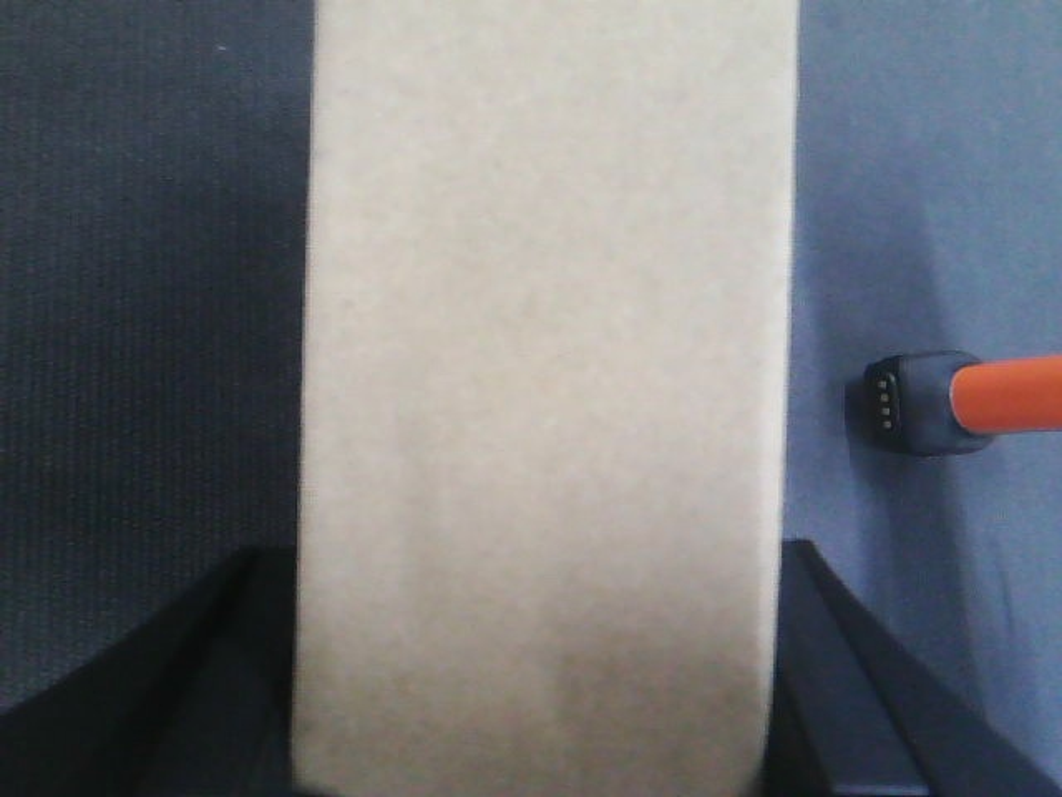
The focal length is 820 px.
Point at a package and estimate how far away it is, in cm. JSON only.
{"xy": [540, 382], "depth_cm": 7.0}
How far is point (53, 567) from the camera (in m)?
0.20
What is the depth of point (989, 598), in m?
0.38
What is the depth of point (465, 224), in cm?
7.1
